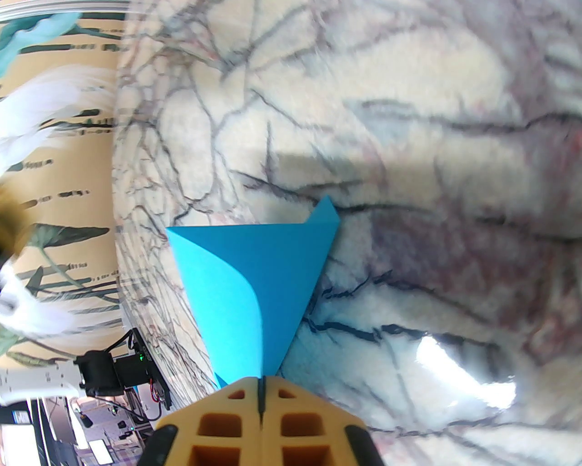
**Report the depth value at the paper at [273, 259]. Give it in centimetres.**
approx. 10.4 cm

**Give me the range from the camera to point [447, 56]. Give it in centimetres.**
approx. 7.1 cm

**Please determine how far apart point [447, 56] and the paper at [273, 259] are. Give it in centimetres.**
approx. 9.3 cm

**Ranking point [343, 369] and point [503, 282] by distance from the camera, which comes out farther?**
point [343, 369]

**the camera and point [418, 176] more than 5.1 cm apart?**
yes

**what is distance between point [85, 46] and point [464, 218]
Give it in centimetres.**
approx. 78.4 cm

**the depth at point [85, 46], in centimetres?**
approx. 51.2 cm

